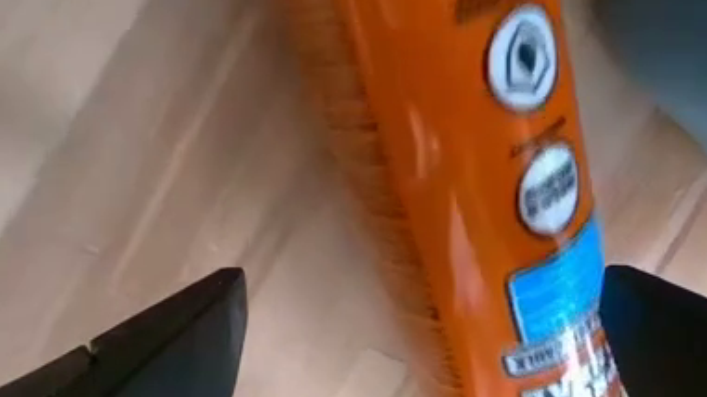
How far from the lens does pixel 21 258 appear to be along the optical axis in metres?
0.118

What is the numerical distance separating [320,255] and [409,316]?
0.036 meters

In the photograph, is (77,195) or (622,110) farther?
(622,110)

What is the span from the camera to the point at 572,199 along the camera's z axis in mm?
104

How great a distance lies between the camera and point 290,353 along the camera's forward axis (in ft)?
0.490

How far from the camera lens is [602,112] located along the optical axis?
6.77 inches

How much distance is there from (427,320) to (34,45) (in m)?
0.088

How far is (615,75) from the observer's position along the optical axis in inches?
6.66

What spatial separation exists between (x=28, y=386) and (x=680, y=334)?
0.081m

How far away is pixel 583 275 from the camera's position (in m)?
0.109

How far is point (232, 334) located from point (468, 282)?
4.1cm

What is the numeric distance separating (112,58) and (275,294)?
0.205ft

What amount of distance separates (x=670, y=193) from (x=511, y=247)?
0.123 metres

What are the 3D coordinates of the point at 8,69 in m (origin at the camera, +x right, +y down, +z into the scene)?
(-0.061, -0.023, 0.109)

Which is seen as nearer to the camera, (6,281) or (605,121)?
(6,281)

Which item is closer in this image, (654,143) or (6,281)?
(6,281)

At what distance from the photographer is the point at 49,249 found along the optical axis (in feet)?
0.391

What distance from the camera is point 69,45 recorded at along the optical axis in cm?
11.3

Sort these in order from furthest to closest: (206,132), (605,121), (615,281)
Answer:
(605,121), (206,132), (615,281)

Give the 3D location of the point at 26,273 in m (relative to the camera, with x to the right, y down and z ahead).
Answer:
(-0.063, 0.014, 0.119)

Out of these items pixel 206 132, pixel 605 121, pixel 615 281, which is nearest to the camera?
pixel 615 281

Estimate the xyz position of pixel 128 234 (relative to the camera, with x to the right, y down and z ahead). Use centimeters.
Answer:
(-4.6, 0.7, 12.5)

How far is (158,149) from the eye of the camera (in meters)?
0.125
